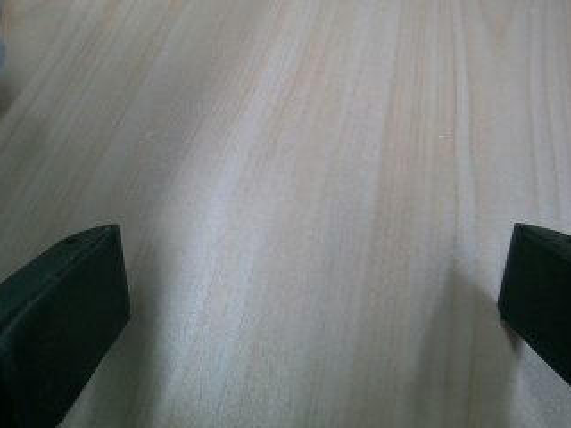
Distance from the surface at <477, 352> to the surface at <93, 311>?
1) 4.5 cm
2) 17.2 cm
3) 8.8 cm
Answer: 3) 8.8 cm
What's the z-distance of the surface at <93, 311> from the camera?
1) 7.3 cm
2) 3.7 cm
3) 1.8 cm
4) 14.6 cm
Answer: 1) 7.3 cm
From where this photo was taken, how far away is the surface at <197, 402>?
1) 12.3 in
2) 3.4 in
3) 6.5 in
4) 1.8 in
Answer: 2) 3.4 in
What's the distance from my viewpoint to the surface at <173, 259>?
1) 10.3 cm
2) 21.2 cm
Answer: 1) 10.3 cm
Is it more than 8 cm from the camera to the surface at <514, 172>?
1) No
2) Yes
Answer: 2) Yes
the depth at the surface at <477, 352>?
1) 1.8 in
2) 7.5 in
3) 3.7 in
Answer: 3) 3.7 in
